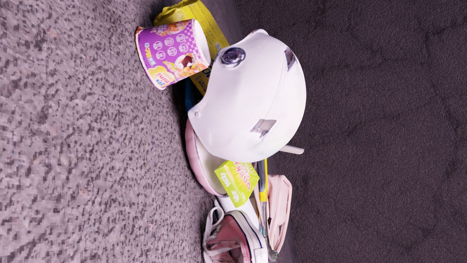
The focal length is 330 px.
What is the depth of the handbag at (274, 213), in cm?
99.0
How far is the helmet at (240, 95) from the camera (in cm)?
62.6
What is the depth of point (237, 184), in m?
0.69
